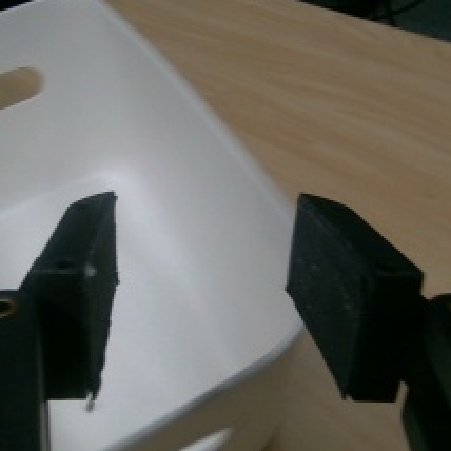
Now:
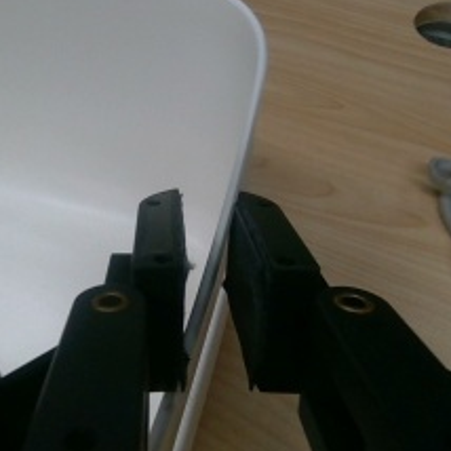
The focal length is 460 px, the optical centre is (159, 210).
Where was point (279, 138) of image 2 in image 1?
[370, 214]
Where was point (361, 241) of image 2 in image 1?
hidden
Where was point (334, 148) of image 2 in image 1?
[421, 232]
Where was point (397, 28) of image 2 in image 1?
out of view
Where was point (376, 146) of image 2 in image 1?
out of view
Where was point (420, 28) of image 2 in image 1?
out of view
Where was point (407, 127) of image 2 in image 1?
out of view
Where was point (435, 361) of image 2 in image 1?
on the gripper
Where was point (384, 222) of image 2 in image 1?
out of view
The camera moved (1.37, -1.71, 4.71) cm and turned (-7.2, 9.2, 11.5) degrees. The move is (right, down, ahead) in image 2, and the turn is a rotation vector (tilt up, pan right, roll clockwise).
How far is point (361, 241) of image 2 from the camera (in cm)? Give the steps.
Same point in image 1: hidden, so can't triangulate
Depth by eye ≈ 24.5 cm
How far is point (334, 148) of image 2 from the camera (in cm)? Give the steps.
Same point in image 1: (421, 232)
Lens distortion: small
With the camera's turn undone = (421, 232) rotated by (7.2, -9.2, -11.5) degrees = (326, 133)
Parallax in y = 133 - 148 = -15 px
Pixels from centre = 133 - 210 = -77 px
Depth = (focal length * move down - pixels from centre * move ahead) / parallax = (460 * (-1.71) - (-77) * 4.71) / (-15) = (-786.6 - (-362.67)) / (-15) = -423.93 / (-15) = 28.3 cm
